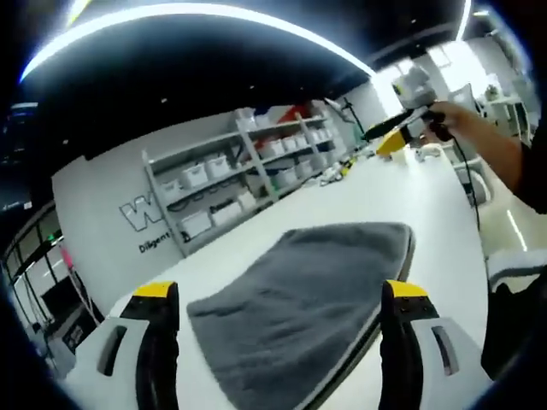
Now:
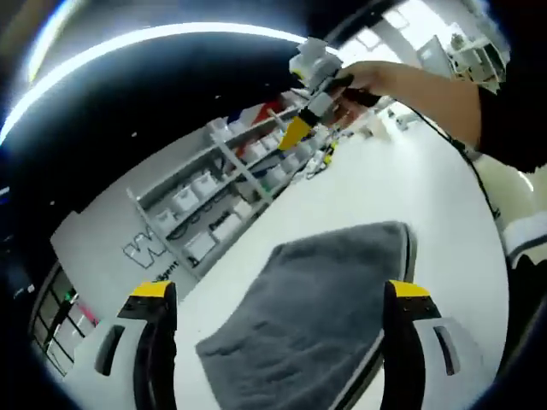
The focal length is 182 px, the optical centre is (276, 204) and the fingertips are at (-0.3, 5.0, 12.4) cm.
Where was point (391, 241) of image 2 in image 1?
[397, 235]
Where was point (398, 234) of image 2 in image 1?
[403, 231]
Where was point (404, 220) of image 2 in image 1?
[409, 224]
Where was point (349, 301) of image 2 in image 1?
[356, 275]
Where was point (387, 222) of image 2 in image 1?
[395, 223]
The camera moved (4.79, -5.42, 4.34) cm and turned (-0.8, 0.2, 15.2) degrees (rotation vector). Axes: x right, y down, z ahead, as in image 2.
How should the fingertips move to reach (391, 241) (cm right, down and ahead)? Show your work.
Match in image 1: (397, 235)
Lens distortion: too large to triangulate
Depth by eye ~ 19.5 cm
Right of the camera ~ 14.8 cm
Down from the camera ~ 4.7 cm
Offset = (right, down, depth) - fingertips = (14.8, 4.7, 19.5) - (-0.3, 5.0, 12.4) = (15.1, -0.3, 7.1) cm
If I closed now, would that point be between the fingertips? no
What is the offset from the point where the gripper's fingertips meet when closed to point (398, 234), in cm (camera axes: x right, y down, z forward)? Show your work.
Match in image 1: (403, 231)
Lens distortion: too large to triangulate
Depth by eye ~ 19.3 cm
Right of the camera ~ 15.7 cm
Down from the camera ~ 3.9 cm
Offset = (right, down, depth) - fingertips = (15.7, 3.9, 19.3) - (-0.3, 5.0, 12.4) = (16.0, -1.1, 6.9) cm
If I closed now, would that point be between the fingertips? no
